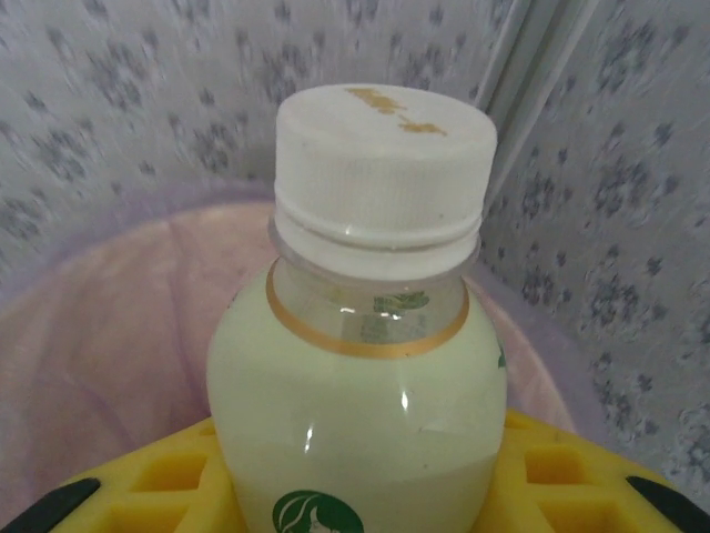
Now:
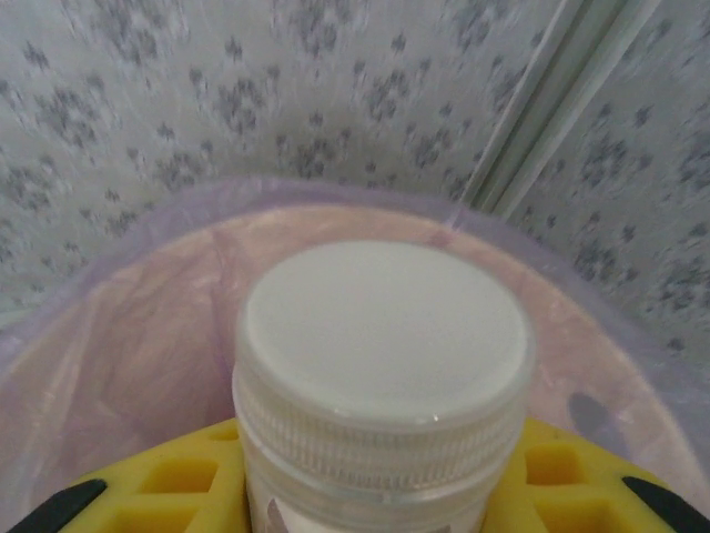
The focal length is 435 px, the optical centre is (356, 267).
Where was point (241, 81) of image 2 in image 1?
[214, 126]
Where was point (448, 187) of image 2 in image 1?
hidden
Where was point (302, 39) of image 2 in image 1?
[266, 91]
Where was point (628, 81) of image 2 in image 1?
[550, 127]
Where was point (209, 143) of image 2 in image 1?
[186, 180]
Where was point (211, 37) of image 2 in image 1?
[187, 88]
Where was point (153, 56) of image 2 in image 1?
[137, 103]
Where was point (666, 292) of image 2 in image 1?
[595, 310]
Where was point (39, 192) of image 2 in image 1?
[30, 223]
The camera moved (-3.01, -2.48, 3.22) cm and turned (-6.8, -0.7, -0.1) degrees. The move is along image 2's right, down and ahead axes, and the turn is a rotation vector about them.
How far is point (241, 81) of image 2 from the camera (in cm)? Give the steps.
Same point in image 1: (214, 126)
Lens distortion: small
Corrected for the turn = (214, 126) rotated by (6.8, 0.7, 0.1) degrees = (214, 67)
Parallax in x = 214 - 241 = -27 px
Pixels from centre = 214 - 356 = -142 px
Depth = (focal length * move right - pixels from centre * move ahead) / parallax = (435 * (-3.01) - (-142) * 3.22) / (-27) = (-1309.35 - (-457.24)) / (-27) = -852.11 / (-27) = 31.6 cm
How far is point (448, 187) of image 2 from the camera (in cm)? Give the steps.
Same point in image 1: hidden, so can't triangulate
Depth ≈ 47.9 cm
